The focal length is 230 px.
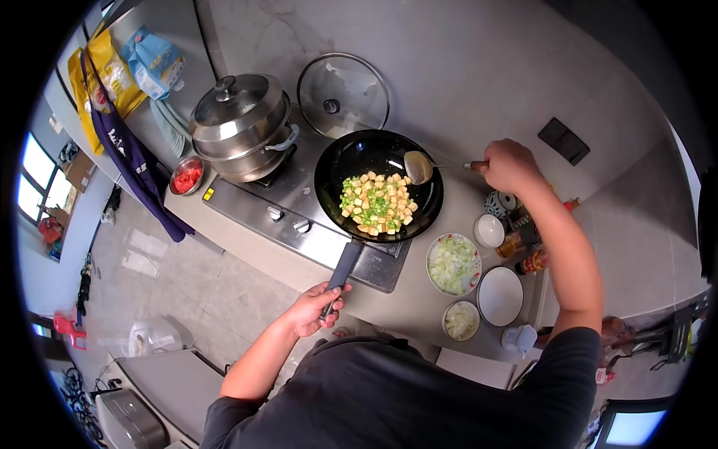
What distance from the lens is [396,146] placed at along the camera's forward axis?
2.132 feet

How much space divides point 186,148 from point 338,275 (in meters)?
0.84

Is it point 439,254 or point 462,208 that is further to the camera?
point 462,208

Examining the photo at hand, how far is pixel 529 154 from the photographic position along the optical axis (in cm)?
27.3

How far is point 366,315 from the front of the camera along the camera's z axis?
0.63 m

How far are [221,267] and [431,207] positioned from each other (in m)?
1.45

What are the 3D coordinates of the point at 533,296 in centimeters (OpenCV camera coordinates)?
(61.7, 26.1, 66.4)

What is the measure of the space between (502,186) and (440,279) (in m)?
0.40

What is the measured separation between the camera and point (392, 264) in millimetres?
645

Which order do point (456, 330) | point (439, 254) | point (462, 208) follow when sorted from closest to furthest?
point (456, 330), point (439, 254), point (462, 208)

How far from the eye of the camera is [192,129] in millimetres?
407

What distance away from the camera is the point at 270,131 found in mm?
511

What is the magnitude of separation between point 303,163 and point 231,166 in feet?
1.13

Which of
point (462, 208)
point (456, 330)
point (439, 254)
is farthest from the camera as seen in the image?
point (462, 208)

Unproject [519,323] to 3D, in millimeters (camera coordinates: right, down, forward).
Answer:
(530, 341, 622)

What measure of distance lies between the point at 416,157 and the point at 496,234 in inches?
14.72

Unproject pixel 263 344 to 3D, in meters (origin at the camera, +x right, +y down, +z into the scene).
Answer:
(-0.190, 0.213, 0.344)

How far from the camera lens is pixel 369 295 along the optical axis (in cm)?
63.8

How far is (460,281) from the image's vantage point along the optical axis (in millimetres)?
645

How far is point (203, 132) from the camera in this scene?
1.419ft

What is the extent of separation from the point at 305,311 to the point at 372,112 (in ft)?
2.06
